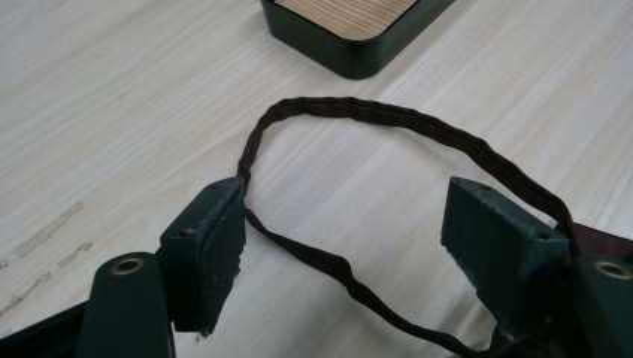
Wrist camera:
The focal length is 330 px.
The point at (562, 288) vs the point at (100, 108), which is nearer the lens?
The point at (562, 288)
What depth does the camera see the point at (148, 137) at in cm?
Approx. 20.0 centimetres
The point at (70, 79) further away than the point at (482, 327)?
Yep
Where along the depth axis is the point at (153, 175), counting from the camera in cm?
Approx. 18.8 centimetres
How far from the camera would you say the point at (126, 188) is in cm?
Approx. 18.5 centimetres
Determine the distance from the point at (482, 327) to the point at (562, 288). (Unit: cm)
Approx. 8.7 centimetres
